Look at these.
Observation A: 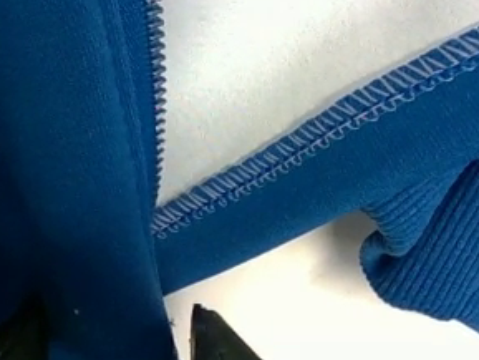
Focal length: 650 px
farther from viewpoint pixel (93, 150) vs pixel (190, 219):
pixel (190, 219)
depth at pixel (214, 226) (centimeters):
15
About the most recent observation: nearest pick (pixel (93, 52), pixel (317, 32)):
pixel (93, 52)
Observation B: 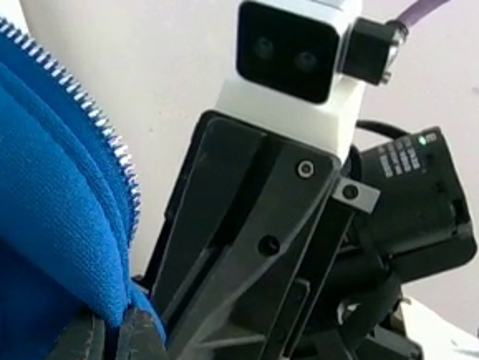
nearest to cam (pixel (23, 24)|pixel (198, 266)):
pixel (198, 266)
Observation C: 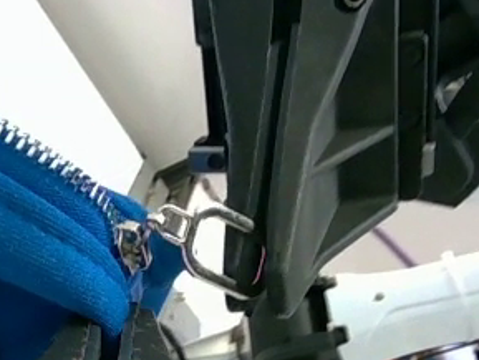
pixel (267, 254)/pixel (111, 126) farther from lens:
pixel (111, 126)
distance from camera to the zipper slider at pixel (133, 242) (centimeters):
15
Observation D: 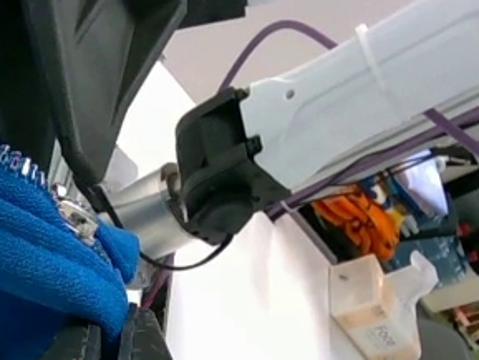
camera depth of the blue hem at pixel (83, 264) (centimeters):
13
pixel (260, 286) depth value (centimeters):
76
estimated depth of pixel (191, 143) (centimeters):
47
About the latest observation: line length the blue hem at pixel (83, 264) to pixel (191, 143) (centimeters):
34
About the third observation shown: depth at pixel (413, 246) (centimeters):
82
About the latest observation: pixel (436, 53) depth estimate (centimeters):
40
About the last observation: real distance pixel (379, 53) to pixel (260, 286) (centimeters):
40
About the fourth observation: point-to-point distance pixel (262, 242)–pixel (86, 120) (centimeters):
67
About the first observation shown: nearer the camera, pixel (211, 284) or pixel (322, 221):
pixel (322, 221)
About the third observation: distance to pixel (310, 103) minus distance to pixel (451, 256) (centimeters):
-33
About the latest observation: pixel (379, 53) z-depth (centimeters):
41
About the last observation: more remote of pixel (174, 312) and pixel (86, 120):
pixel (174, 312)
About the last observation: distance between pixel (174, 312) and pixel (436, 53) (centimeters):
31
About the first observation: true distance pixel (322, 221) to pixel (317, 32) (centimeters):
4
